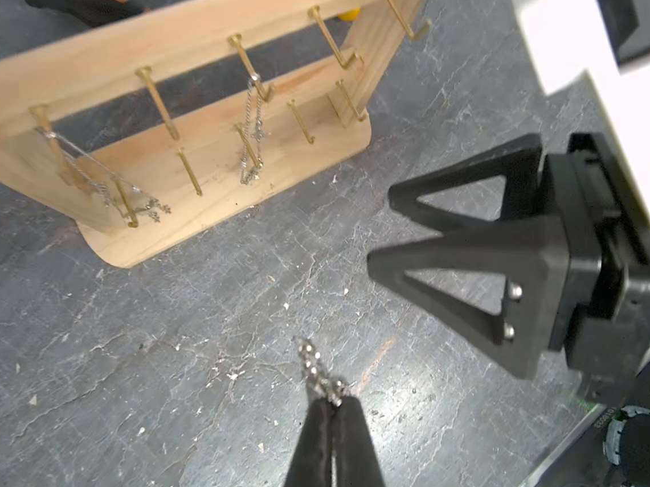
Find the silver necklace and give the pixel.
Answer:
[320,373]

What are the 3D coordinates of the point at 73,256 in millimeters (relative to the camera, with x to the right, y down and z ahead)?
(-191, 8, 297)

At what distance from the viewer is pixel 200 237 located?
1.046 feet

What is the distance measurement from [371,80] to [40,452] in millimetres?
338

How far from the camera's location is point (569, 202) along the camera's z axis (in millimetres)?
149

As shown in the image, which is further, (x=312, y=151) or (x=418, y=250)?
(x=312, y=151)

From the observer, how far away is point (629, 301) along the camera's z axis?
0.410ft

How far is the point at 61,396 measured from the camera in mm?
287

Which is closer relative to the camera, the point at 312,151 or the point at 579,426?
the point at 312,151

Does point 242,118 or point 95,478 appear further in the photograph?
point 95,478

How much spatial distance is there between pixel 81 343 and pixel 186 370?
7.8cm

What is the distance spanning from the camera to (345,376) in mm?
330

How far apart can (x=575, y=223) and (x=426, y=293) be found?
0.210ft

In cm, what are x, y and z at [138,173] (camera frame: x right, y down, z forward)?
(-11.3, -4.0, 23.3)

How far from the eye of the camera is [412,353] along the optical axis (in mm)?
345

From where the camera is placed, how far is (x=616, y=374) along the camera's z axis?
5.65 inches

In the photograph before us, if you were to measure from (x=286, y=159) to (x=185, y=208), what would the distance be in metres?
0.09

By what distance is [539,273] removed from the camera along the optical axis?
13.4 cm

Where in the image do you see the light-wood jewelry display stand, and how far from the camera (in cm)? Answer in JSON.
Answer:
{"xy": [166, 52], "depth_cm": 15.0}
